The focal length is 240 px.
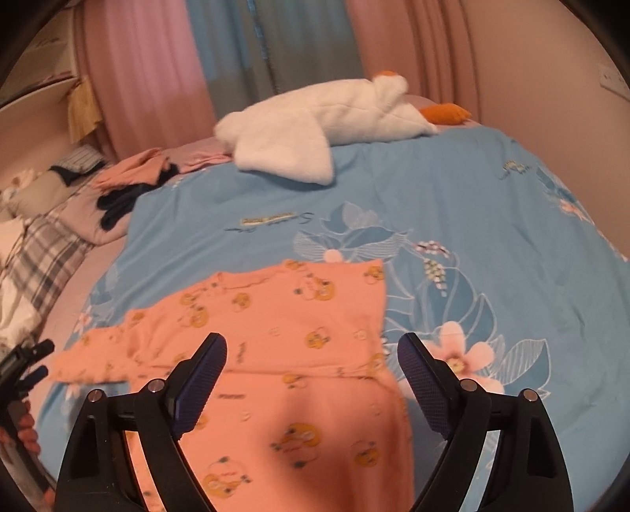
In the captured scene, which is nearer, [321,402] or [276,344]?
[321,402]

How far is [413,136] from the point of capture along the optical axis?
20.11 inches

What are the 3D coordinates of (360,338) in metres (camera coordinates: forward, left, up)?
(0.239, -0.047, -0.069)

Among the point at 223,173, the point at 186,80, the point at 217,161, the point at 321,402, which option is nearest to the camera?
the point at 321,402

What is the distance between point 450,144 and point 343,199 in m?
0.320

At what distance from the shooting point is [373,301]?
27.2cm

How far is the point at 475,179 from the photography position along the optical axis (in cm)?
39.0

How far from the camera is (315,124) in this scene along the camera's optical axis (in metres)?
0.456

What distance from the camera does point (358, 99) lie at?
0.466m

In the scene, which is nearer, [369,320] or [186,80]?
[369,320]

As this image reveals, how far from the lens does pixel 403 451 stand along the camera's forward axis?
5.85 inches

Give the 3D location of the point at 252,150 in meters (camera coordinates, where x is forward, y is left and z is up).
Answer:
(0.502, 0.142, 0.280)

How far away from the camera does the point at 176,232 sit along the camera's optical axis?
1.693ft

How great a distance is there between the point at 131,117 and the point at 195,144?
59.5 centimetres

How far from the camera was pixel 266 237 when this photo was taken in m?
0.430

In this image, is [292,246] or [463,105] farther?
[463,105]

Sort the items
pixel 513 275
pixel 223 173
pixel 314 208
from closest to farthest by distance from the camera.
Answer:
pixel 513 275
pixel 314 208
pixel 223 173

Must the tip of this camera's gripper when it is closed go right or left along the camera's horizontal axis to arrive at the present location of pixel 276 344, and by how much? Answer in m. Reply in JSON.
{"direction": "left", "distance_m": 0.044}

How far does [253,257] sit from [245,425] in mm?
264

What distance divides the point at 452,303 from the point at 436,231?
133 millimetres

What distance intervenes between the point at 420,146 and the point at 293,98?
12.73 inches

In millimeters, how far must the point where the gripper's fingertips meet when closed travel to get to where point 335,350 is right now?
119

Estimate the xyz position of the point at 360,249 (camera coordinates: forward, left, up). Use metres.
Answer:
(0.350, -0.068, 0.031)

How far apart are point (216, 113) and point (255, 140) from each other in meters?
0.918

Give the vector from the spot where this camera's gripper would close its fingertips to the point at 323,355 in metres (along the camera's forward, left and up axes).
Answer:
(0.108, -0.009, -0.049)

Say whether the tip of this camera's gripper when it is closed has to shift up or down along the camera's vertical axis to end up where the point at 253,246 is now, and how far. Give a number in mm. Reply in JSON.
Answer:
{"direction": "up", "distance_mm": 79}

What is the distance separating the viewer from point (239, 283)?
0.352m
